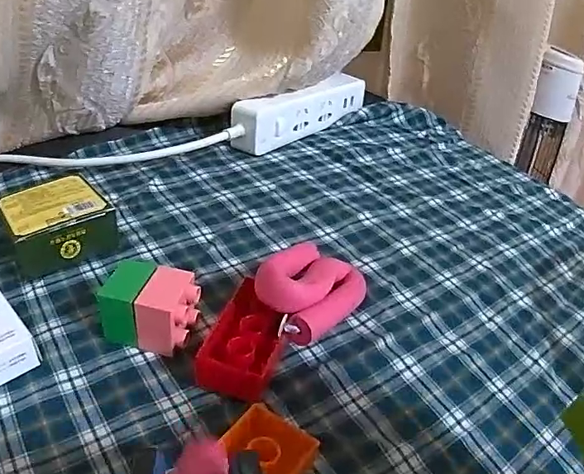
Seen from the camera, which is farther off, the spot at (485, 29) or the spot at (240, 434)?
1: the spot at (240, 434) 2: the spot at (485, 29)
2
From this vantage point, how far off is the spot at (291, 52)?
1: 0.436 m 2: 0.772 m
1
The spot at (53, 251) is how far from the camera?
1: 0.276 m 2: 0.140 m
1
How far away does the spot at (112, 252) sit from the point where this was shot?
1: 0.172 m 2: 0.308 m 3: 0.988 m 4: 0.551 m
2
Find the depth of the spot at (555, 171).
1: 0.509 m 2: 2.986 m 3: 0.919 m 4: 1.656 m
3
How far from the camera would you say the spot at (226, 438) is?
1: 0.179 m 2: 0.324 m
1
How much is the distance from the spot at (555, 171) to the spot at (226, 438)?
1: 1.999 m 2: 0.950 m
2
